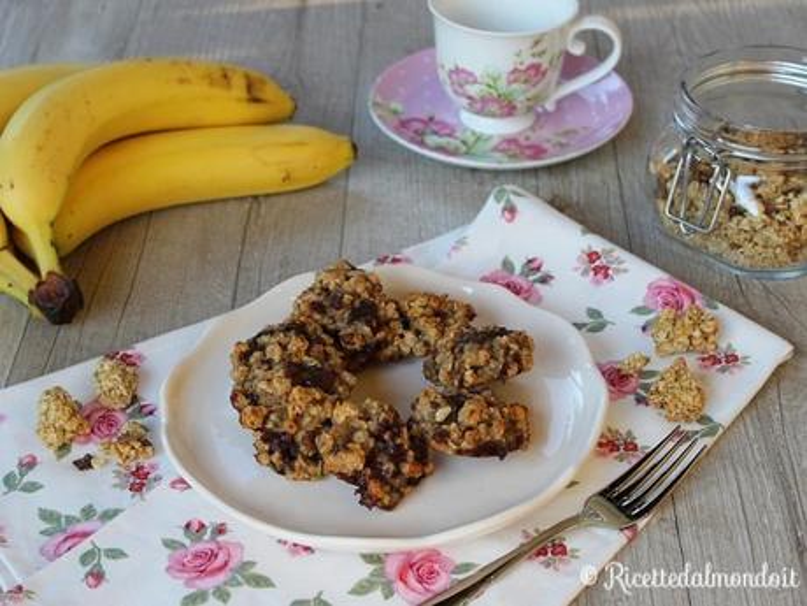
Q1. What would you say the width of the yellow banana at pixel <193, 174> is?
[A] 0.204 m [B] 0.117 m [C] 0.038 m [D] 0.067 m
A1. C

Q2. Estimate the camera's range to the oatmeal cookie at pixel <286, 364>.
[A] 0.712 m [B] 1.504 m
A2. A

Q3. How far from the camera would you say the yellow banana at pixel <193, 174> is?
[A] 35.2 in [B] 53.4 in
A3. A

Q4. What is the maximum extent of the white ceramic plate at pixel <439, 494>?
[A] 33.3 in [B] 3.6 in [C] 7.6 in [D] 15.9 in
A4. C

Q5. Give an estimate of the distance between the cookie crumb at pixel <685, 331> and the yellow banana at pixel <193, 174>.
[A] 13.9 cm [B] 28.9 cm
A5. B

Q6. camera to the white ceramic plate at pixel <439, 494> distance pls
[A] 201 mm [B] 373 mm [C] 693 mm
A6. C

